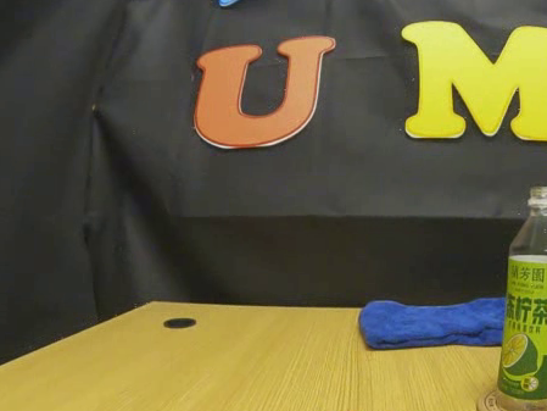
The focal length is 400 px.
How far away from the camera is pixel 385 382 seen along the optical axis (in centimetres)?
31.8

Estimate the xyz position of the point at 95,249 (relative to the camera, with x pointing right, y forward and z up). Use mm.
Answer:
(-415, 820, -94)

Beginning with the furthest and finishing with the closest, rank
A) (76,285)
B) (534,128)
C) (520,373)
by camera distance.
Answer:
(76,285)
(534,128)
(520,373)

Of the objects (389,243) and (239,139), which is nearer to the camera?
(389,243)

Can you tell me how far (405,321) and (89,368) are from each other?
400 millimetres

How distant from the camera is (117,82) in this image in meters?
0.879

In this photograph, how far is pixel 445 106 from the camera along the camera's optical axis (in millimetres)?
635

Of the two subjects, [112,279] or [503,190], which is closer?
[503,190]

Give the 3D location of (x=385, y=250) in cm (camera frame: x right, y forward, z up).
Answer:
(19.0, 63.1, -8.6)

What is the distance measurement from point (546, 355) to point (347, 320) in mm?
372

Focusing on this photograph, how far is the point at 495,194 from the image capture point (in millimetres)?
577

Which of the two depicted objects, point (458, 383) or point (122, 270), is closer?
point (458, 383)

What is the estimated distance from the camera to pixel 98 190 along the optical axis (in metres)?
0.842

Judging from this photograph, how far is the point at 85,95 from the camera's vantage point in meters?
0.843

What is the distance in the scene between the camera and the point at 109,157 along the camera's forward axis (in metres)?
0.859

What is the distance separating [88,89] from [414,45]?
29.57 inches

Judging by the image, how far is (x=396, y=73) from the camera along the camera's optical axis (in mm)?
681

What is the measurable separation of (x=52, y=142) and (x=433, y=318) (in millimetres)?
858

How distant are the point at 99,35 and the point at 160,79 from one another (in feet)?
0.896

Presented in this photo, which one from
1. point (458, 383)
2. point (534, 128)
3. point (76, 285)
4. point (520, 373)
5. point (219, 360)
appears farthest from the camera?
point (76, 285)

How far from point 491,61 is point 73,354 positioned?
33.95 inches

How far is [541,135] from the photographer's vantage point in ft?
1.830

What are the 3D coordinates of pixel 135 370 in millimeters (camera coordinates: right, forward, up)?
(-161, 369, -191)
